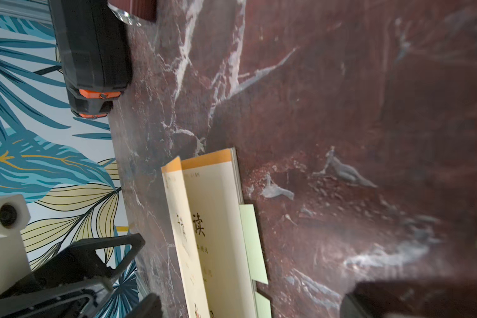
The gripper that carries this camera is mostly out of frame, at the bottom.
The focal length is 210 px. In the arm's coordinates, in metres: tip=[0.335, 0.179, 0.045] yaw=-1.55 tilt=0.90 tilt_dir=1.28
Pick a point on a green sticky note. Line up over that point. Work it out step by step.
Green sticky note: pixel (258, 273)
Going straight down, the gripper lands at: (301, 271)
Gap right in the picture ≈ -0.034 m
Gap up in the picture ≈ -0.019 m
Picture right, in the arm's axes = (cos(yaw), sin(yaw)) = (cos(-1.55), sin(-1.55)) = (0.021, -1.000)
Picture up, in the arm's axes = (-sin(yaw), cos(yaw)) = (1.000, 0.021)
Move = gap right · picture right + gap up · picture up = -0.034 · (0.021, -1.000) + (-0.019) · (1.000, 0.021) = (-0.020, 0.034) m
Goal = tip + move = (0.335, 0.179) + (-0.020, 0.034) = (0.315, 0.213) m
Distance to move = √((-0.020)² + 0.034²) = 0.039 m
Lined up to begin with (within 0.02 m)? 0.039 ≥ 0.02, so no
